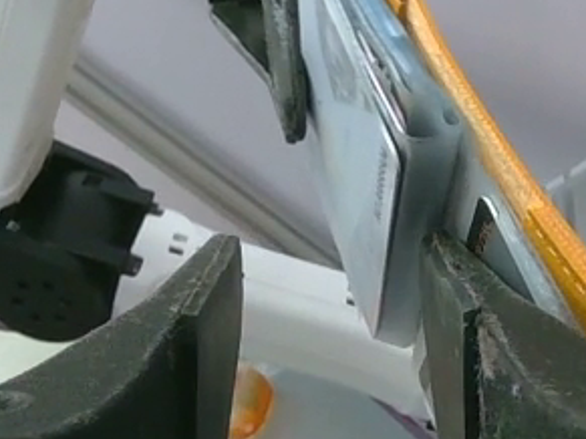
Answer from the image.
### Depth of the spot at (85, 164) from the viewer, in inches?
18.1 in

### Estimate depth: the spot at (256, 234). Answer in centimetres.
83.0 cm

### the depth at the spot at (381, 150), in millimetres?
131 mm

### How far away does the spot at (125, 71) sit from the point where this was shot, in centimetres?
75.8 cm

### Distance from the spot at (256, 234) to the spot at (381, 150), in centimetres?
70.1 cm

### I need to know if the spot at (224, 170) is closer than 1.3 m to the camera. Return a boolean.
true

